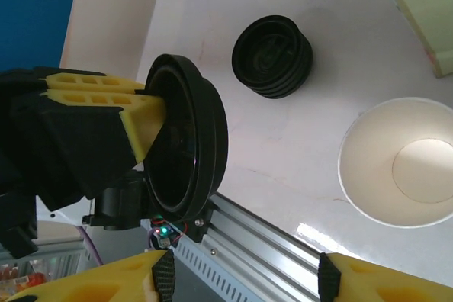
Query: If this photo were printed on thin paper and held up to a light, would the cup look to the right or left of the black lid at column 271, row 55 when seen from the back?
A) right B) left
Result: B
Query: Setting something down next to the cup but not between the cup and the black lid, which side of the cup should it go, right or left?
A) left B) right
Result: B
